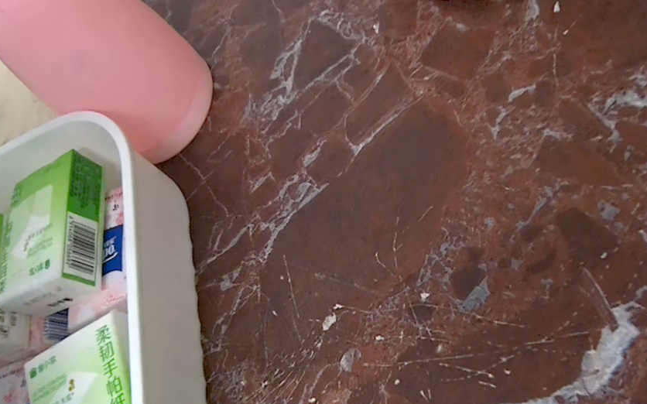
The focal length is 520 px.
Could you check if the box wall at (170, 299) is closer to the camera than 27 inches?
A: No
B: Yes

B: Yes

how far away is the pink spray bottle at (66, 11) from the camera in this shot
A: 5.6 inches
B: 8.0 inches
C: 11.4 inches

C: 11.4 inches

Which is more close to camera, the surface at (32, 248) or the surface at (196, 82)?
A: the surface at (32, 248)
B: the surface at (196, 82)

A: the surface at (32, 248)

